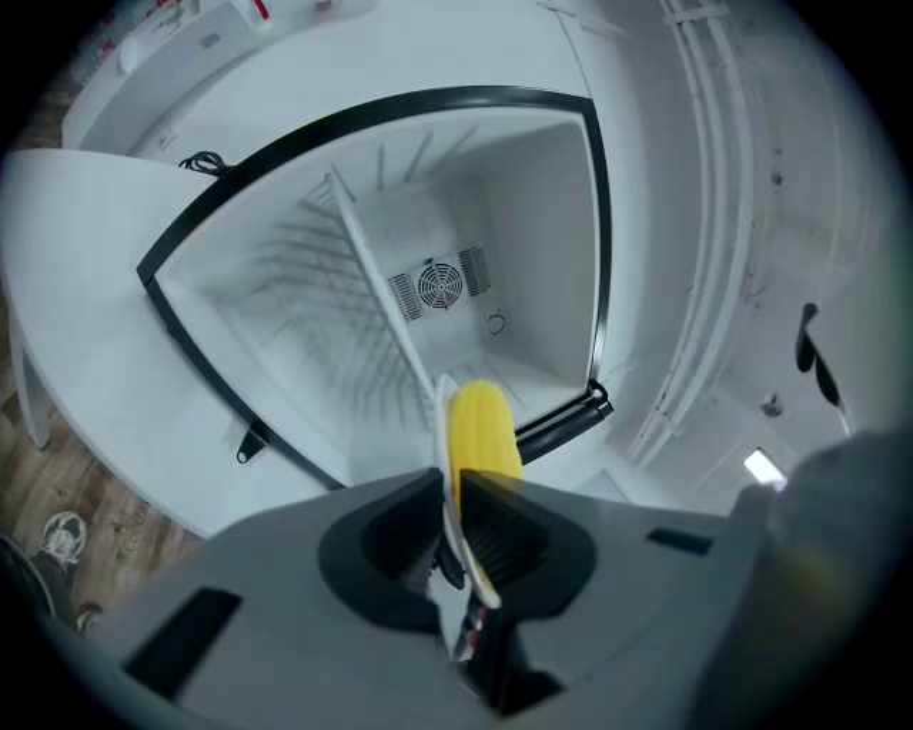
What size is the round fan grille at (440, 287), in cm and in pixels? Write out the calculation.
Actual size: about 7.4 cm
Opposite edges: (440, 264), (440, 307)
Apparent size = 307 - 264 = 43 px
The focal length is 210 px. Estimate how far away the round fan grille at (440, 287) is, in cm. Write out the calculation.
Distance from the camera = focal length * actual size / apparent size = 210 * 7.4 / 43 = 36.1 cm
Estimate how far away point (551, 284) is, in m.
0.287
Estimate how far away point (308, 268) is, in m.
0.283
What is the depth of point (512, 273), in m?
0.363
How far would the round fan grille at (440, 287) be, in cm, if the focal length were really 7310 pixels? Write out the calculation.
Distance from the camera = focal length * actual size / apparent size = 7310 * 7.4 / 43 = 1258.0 cm
